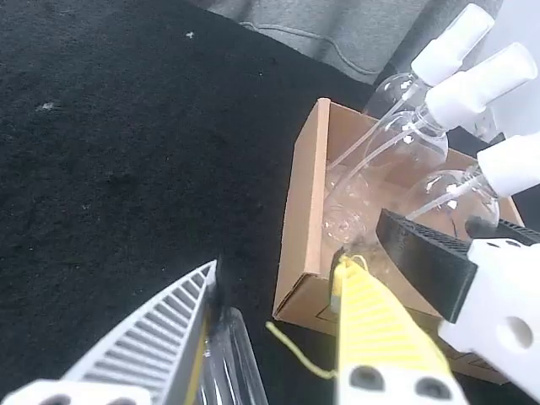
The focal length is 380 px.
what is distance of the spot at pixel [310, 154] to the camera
The depth is 25.8 cm.
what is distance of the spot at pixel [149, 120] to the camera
The depth is 29.8 cm.
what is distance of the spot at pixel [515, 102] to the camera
The depth is 113.0 cm.
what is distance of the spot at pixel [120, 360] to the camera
The depth is 8.2 cm.
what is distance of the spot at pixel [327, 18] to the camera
The depth is 57.7 cm.
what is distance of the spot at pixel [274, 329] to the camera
The depth is 21.7 cm.
